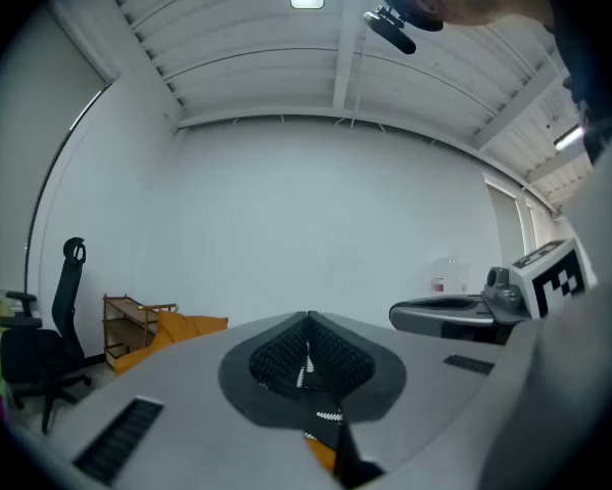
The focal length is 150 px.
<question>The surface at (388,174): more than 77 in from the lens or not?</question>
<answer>no</answer>
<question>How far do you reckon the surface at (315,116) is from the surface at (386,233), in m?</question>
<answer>1.345</answer>
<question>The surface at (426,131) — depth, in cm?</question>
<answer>107.6</answer>
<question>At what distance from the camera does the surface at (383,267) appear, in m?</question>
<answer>1.046</answer>
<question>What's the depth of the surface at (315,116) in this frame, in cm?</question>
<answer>129.0</answer>
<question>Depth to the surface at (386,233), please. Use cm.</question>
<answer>108.6</answer>
